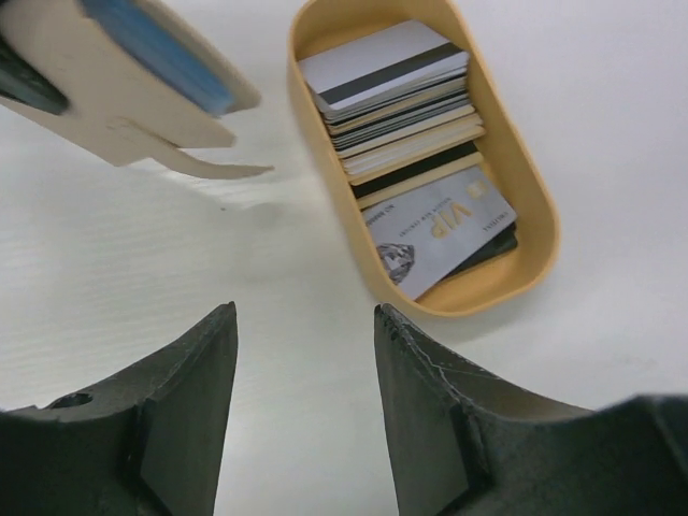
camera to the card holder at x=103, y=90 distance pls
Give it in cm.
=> 16.1
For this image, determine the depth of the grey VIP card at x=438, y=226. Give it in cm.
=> 26.7
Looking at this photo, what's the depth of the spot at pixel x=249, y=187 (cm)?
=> 26.8
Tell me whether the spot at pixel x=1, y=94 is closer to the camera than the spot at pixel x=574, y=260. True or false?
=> True.
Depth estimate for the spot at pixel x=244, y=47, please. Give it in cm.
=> 28.5
